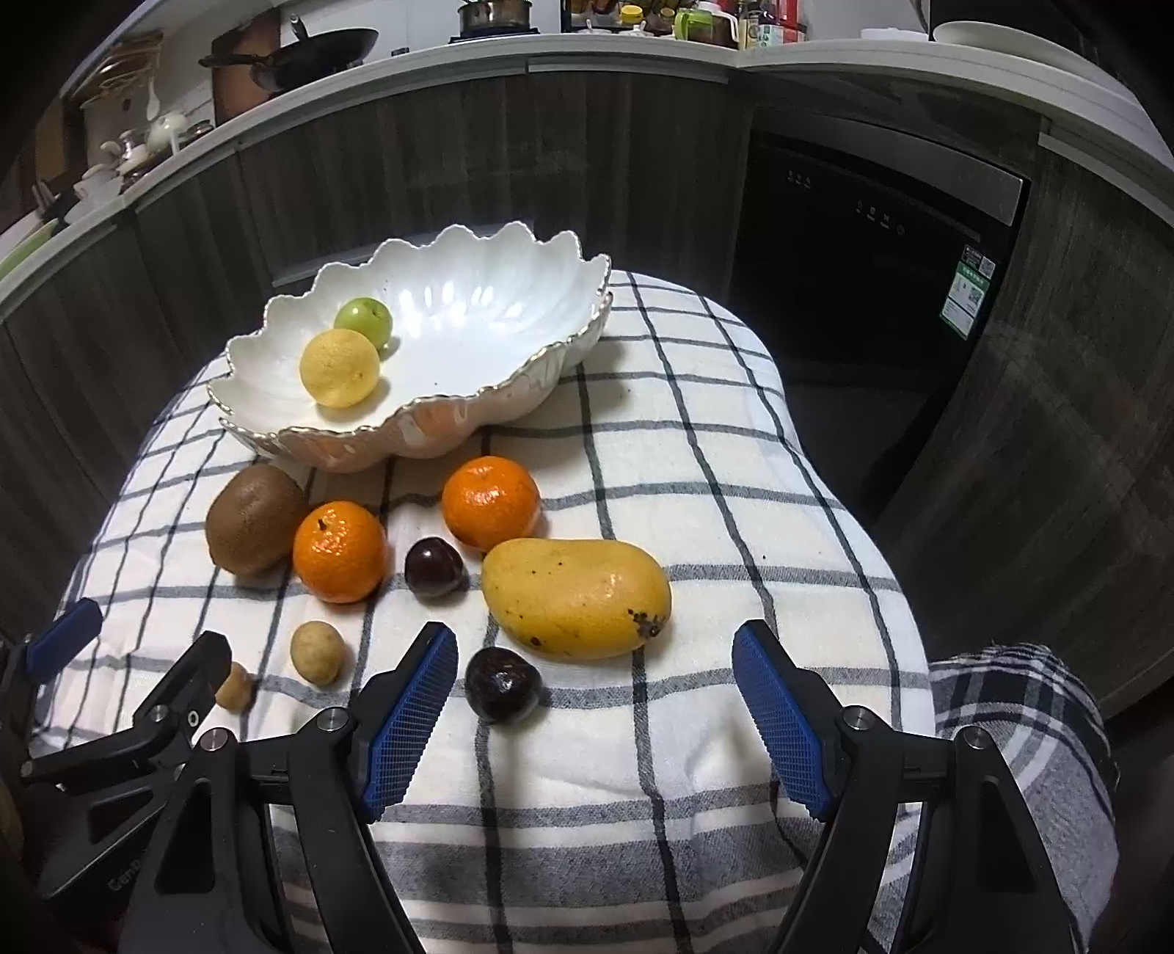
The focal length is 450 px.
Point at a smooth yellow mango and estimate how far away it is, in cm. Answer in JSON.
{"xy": [564, 597], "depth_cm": 15.9}
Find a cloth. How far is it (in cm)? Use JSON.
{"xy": [629, 816], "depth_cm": 13.4}
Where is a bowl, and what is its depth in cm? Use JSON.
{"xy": [491, 316], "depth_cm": 34.7}
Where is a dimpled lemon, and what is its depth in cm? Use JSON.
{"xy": [340, 362], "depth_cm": 24.1}
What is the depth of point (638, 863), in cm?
12.2
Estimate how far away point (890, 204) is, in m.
0.333
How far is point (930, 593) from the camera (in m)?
0.383
